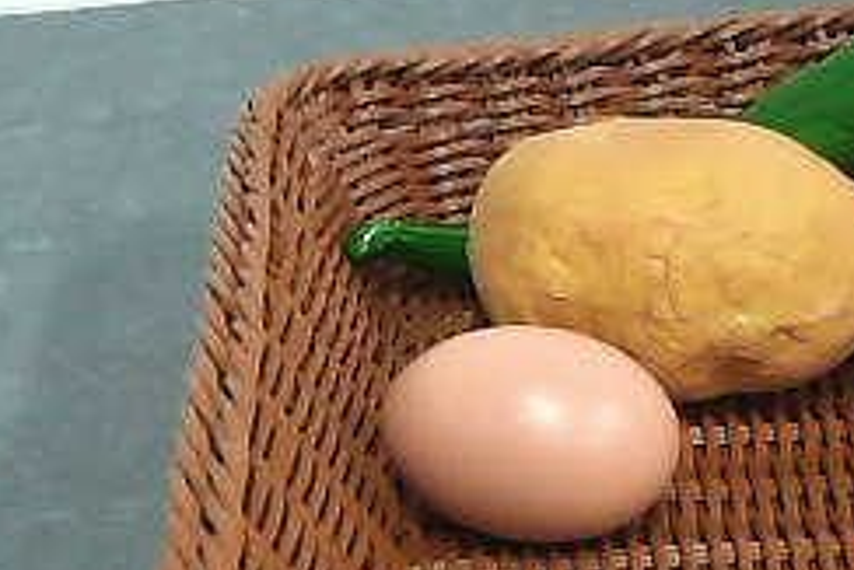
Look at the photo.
Horizontal direction for moving the egg to the orange lumpy fruit located at 691,246? (left/right) right
If the orange lumpy fruit located at 691,246 were slid to the egg, which way would it move in the image, down or up? down
Is the egg slimmer than 3 cm? True or false? false
